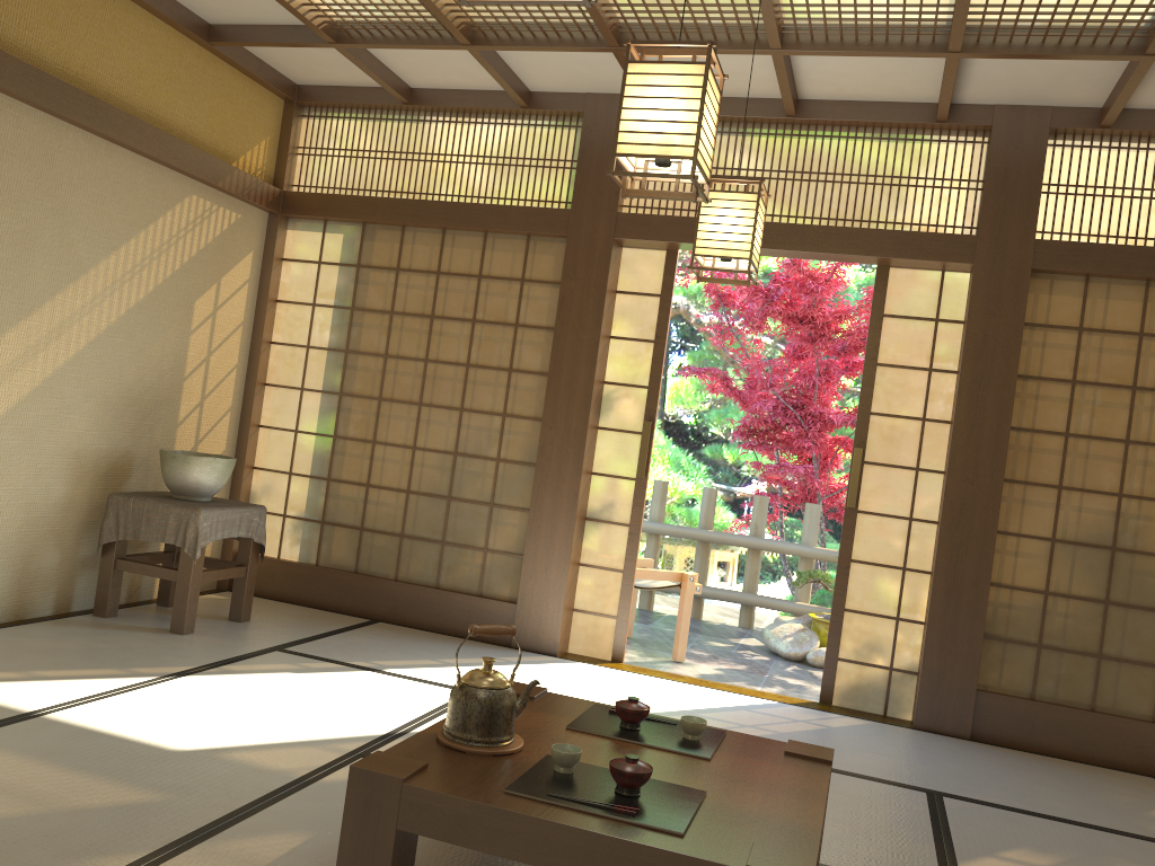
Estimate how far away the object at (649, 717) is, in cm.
293.7
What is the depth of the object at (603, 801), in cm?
226.4
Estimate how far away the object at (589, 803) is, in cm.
215.5
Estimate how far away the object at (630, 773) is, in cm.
226.5
